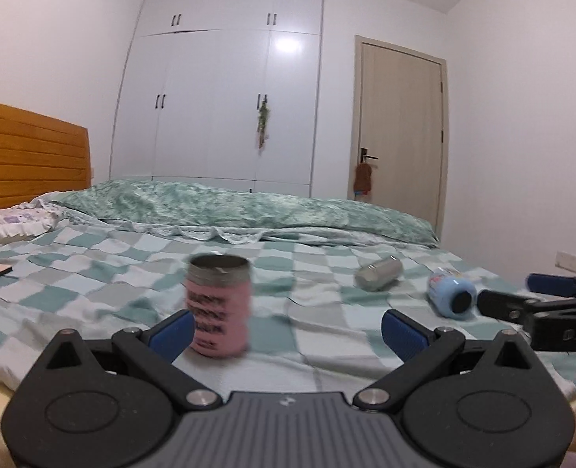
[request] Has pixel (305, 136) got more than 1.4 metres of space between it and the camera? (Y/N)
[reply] Y
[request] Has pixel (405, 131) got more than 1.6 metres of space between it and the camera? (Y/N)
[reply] Y
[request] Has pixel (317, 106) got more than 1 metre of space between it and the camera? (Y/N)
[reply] Y
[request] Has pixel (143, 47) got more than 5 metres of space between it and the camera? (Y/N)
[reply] N
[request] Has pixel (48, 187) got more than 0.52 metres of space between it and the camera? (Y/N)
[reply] Y
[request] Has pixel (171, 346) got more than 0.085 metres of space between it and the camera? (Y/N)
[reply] Y
